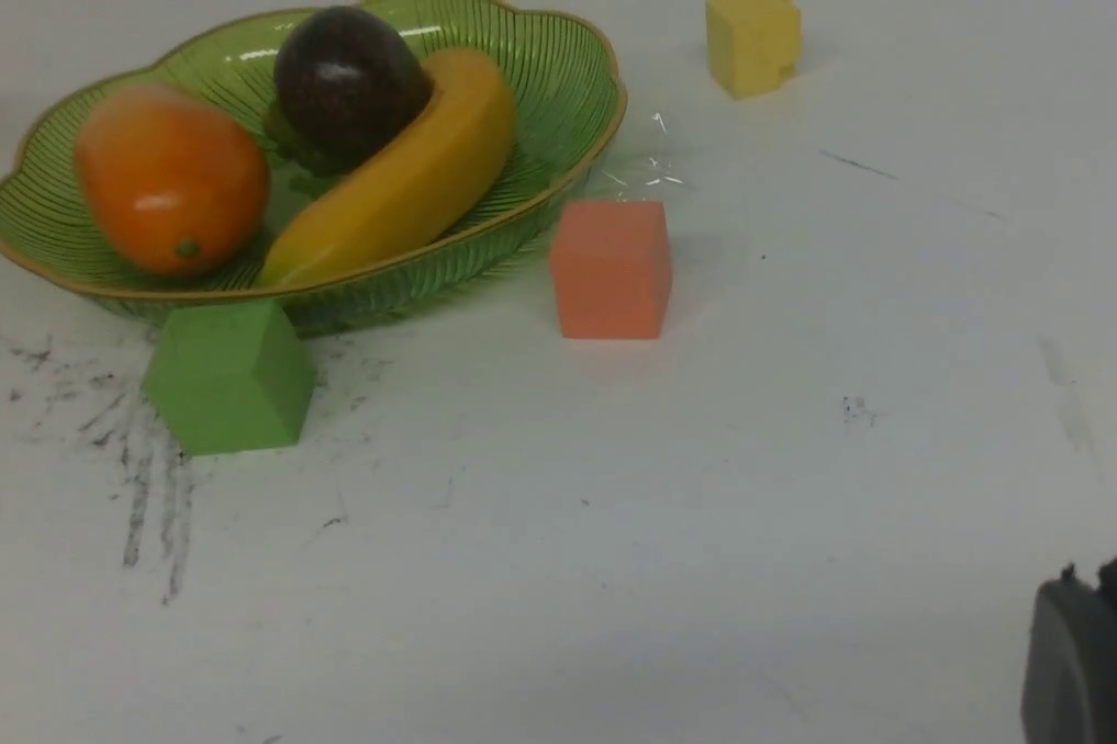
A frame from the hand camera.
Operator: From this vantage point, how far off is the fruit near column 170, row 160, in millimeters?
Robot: 358mm
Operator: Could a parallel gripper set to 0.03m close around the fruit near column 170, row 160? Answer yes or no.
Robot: No
